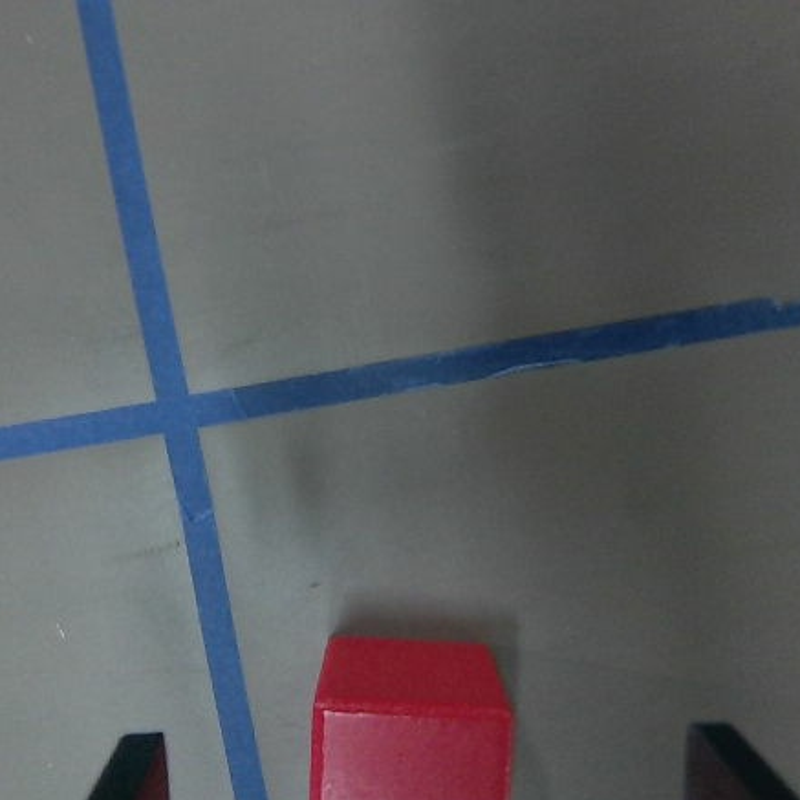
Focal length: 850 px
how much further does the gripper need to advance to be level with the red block 46 mm or so.
